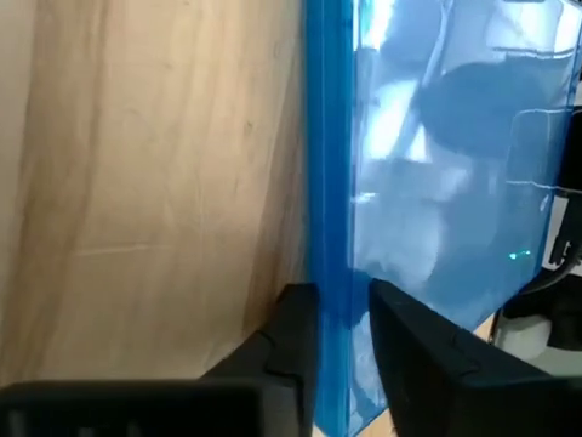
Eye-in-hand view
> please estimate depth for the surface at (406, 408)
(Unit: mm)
Close to 77 mm.
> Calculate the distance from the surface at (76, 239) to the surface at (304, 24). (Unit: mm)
About 73 mm apart.
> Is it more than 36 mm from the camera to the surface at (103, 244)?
yes
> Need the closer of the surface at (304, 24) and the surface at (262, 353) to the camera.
The surface at (262, 353) is the nearer one.
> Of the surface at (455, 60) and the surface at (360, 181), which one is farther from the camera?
Probably the surface at (455, 60).
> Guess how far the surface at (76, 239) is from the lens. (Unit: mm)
About 67 mm from the camera.
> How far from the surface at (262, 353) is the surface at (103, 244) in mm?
Around 34 mm.
